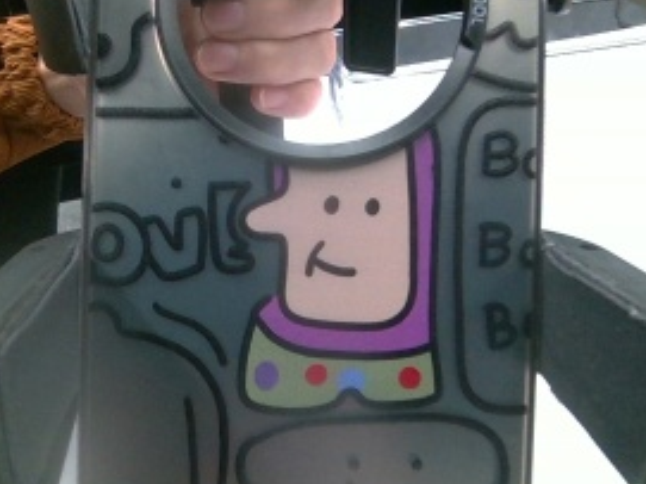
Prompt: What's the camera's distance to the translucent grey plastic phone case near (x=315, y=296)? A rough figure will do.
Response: around 8 cm

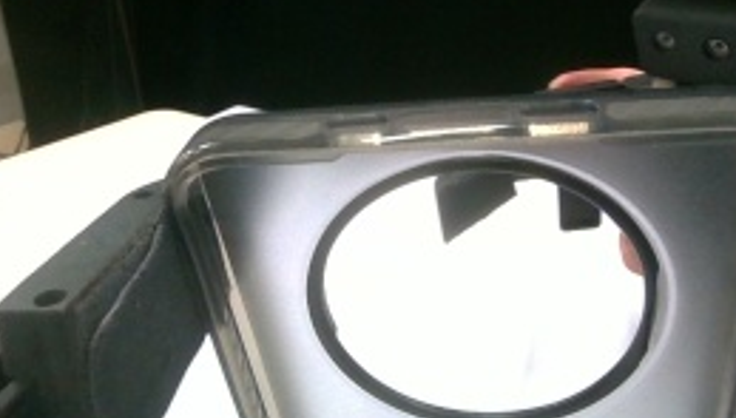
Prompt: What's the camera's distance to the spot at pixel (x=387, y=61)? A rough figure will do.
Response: around 135 cm

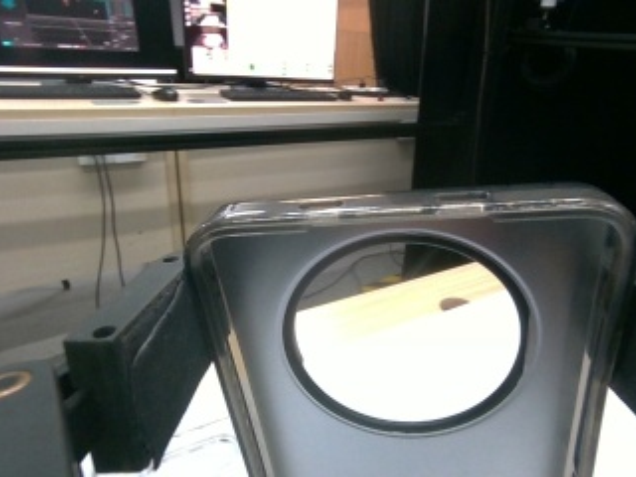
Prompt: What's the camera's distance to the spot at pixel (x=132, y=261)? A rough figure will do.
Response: around 147 cm

